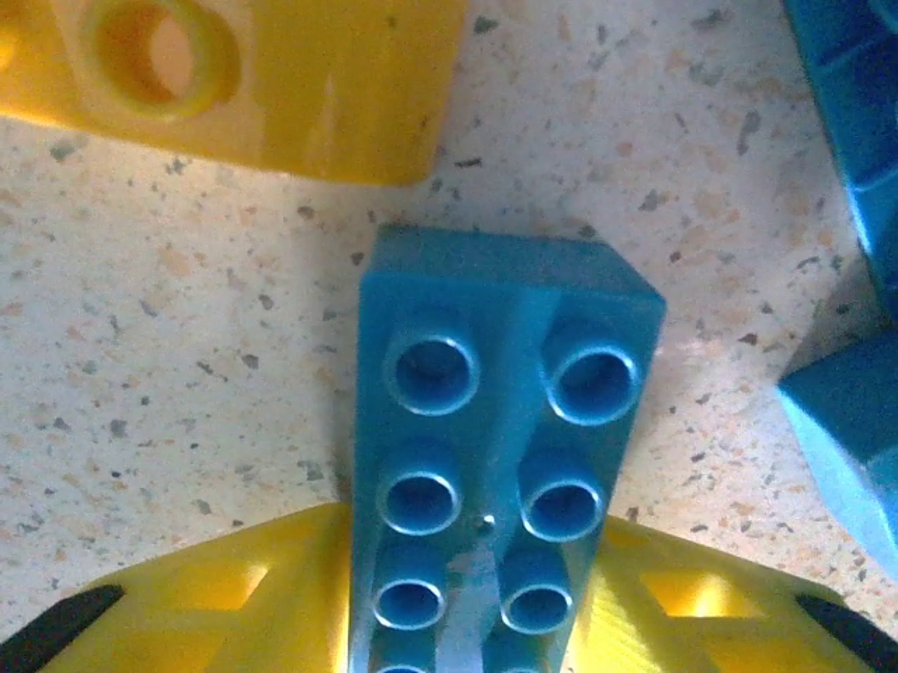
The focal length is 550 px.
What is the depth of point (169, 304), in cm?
7.4
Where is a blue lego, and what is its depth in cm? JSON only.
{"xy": [507, 347], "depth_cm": 5.7}
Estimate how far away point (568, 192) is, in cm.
6.9
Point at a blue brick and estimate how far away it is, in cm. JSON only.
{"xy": [846, 35], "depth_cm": 6.0}
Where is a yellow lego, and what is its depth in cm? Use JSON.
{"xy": [306, 87], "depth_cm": 4.7}
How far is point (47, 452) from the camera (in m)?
0.083
